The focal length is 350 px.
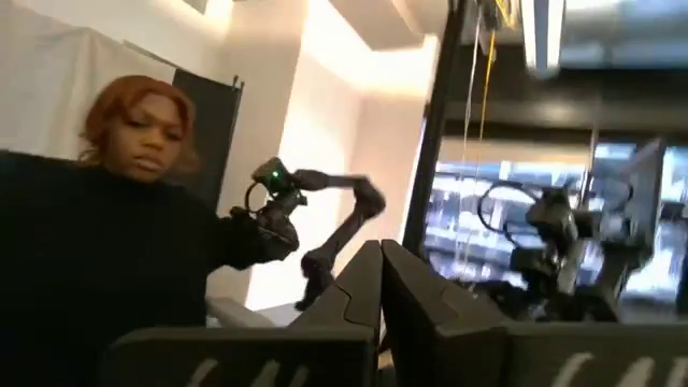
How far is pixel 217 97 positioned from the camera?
6.101 ft

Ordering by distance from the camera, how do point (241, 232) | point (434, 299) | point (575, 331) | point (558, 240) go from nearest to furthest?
1. point (575, 331)
2. point (434, 299)
3. point (558, 240)
4. point (241, 232)

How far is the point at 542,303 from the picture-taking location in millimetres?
520

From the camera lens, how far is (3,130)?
1361mm

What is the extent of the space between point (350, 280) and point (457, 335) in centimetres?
3.0

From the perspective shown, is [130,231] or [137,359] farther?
[130,231]

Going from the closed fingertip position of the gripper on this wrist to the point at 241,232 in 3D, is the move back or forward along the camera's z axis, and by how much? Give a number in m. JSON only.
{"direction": "forward", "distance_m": 0.684}

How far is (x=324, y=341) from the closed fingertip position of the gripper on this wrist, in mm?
75

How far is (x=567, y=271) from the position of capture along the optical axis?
1.673 feet

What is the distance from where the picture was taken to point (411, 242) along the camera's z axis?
2.640 feet

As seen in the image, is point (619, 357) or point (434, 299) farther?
point (434, 299)

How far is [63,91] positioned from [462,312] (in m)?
1.874

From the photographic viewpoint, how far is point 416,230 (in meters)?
0.802

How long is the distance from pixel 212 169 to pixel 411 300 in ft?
6.292

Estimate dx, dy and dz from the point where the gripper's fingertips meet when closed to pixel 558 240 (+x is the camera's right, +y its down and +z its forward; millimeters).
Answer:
(312, 50, 417)

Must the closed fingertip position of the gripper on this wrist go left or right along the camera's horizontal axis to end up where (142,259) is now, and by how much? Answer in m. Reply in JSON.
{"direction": "left", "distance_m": 0.388}

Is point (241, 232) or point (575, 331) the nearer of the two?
point (575, 331)

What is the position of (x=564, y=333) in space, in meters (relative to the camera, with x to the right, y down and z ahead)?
(0.023, 0.014, 0.036)

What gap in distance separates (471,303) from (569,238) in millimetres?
550

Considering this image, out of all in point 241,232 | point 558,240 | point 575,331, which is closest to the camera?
point 575,331

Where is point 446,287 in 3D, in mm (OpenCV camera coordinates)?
(21, 19, 73)

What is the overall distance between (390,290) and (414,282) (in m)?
0.012

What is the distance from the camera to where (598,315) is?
18.89 inches

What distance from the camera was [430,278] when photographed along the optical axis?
0.077 m

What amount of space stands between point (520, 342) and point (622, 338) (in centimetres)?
1.0

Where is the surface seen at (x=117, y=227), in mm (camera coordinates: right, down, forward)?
(-418, 59, 633)

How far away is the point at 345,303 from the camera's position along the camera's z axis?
0.066 metres
